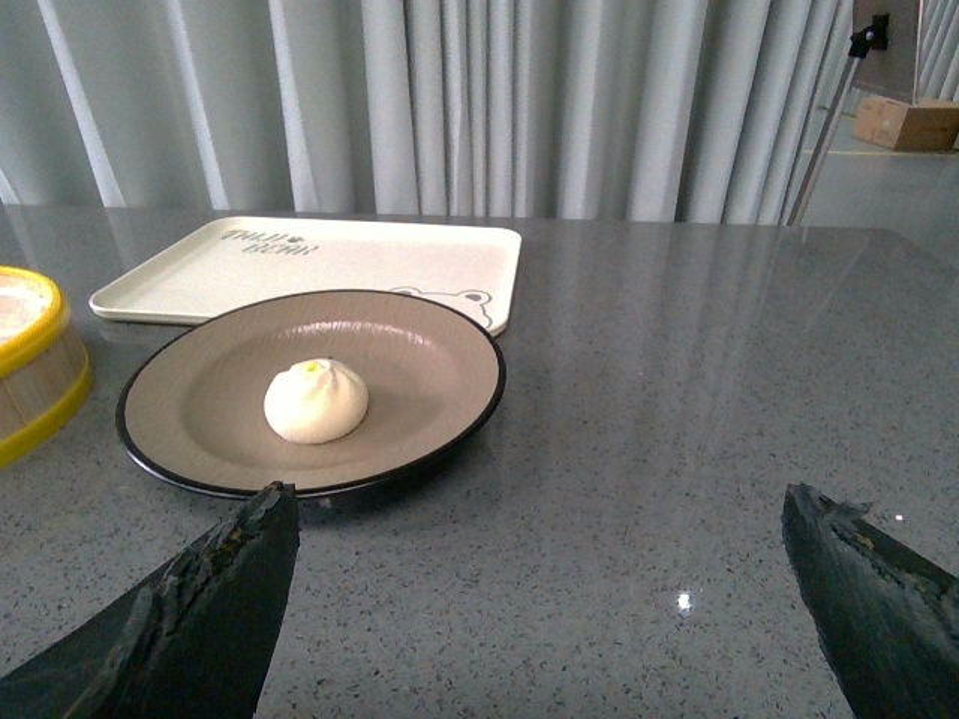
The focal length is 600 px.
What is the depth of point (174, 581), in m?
0.072
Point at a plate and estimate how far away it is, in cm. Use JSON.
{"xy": [436, 376], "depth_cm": 39.1}
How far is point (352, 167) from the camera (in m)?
0.790
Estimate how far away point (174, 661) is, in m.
0.066
